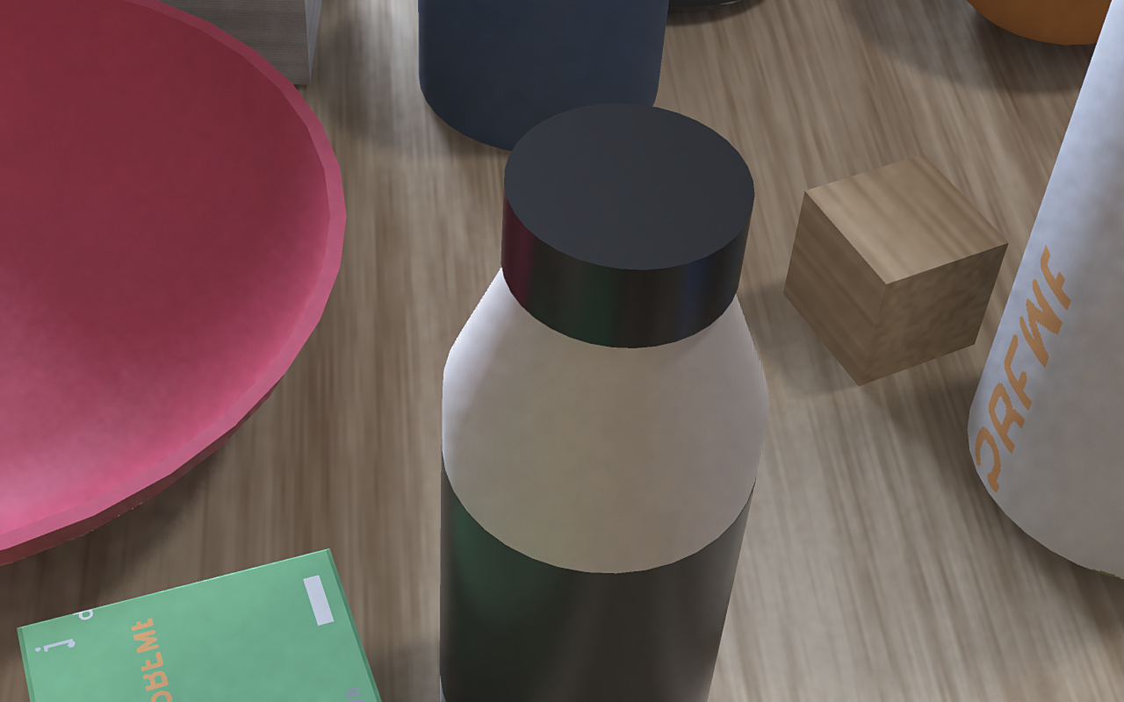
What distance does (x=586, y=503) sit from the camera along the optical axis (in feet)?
0.708

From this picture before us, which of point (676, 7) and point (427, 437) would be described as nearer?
point (427, 437)

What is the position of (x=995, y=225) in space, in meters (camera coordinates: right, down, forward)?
(0.097, -0.028, 0.384)

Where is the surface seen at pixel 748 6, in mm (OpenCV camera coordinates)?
(47, -88, 436)

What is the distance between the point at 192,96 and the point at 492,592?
165 mm

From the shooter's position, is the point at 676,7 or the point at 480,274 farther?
the point at 676,7

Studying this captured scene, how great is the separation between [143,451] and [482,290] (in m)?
0.082

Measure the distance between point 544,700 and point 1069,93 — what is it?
24.0cm

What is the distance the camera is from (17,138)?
36.9cm

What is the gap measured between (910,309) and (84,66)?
181mm

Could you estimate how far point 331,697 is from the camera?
255mm

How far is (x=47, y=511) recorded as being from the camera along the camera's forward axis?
30.4cm

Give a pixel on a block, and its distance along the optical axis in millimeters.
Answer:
(892, 268), 330 millimeters

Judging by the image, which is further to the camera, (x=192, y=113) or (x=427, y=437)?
(x=192, y=113)

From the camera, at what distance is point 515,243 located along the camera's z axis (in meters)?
0.203

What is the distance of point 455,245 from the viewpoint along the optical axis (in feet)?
1.214

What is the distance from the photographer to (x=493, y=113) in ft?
1.264

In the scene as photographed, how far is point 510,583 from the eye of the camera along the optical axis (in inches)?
9.16
